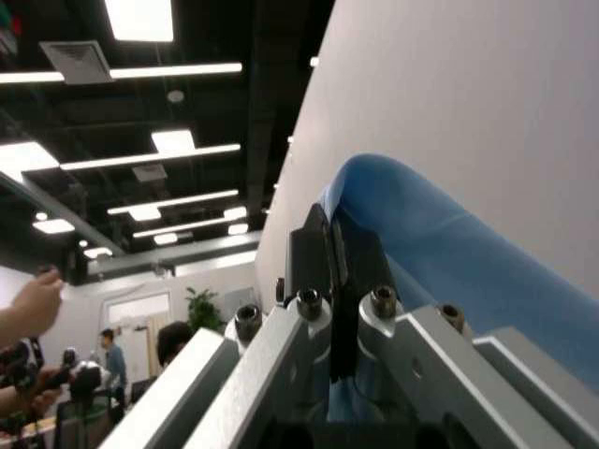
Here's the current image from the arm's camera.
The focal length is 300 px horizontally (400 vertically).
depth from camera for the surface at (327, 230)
Roughly 12.9 centimeters from the viewpoint.
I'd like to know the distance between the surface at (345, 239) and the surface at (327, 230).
I'd say 1.2 centimeters.
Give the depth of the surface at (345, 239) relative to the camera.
The surface at (345, 239) sits about 12.0 centimeters away.
